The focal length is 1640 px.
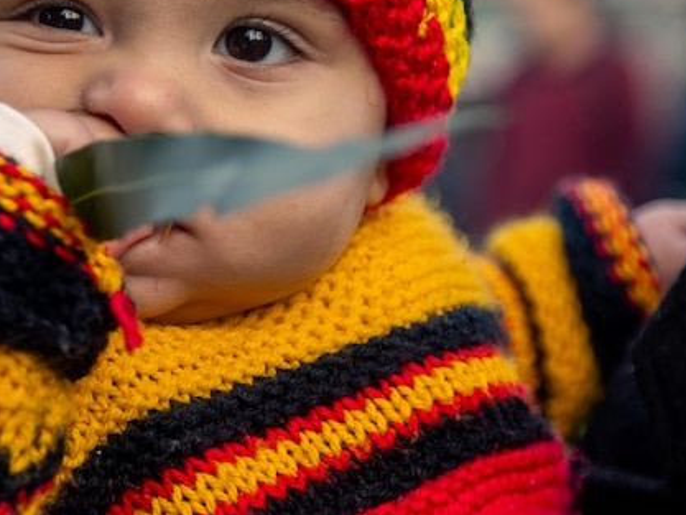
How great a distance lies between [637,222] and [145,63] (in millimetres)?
735

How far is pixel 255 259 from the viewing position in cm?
133

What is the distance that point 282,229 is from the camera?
134 cm

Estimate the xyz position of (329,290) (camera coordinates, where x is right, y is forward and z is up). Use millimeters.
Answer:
(-12, 1437, -29)

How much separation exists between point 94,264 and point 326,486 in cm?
29

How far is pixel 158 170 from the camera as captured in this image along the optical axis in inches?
42.9

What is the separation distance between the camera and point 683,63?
2788 centimetres

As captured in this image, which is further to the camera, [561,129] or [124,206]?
[561,129]

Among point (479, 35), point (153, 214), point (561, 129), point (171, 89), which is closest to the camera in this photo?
point (153, 214)

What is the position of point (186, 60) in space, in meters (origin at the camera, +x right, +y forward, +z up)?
(-0.13, 1.32, 0.16)

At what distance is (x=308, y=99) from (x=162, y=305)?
0.22 meters

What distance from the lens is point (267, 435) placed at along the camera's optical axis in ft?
4.37

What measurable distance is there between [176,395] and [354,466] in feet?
0.51

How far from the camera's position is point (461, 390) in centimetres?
143

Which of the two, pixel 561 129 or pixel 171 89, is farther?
pixel 561 129

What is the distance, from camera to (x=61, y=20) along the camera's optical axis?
1340 mm

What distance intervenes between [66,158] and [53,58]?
16 cm

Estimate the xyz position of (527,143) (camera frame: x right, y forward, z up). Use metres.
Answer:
(0.66, 5.98, 0.41)

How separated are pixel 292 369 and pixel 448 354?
0.16m

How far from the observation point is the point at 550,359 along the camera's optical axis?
1700 millimetres

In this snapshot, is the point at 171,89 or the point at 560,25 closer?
the point at 171,89

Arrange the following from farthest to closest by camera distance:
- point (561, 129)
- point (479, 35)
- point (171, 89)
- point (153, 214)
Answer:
point (561, 129), point (479, 35), point (171, 89), point (153, 214)

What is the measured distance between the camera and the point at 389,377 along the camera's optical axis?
139 centimetres
